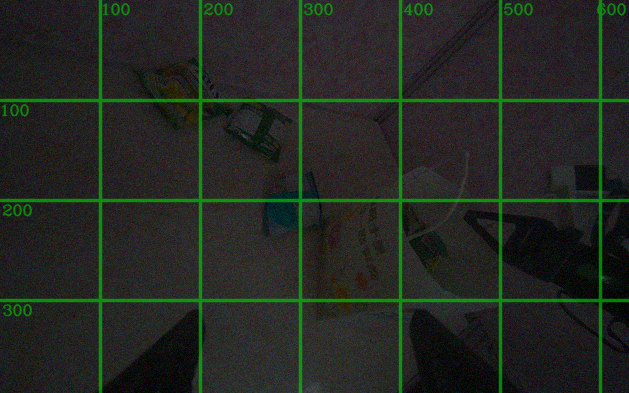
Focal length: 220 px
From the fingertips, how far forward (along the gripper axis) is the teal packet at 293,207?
0.347 meters in the pointing direction.
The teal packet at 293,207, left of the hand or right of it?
left
